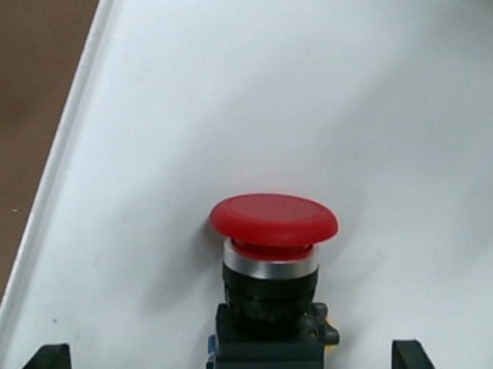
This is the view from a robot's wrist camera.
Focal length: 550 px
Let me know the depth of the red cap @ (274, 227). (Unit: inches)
5.9
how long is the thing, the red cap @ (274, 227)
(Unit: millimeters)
35
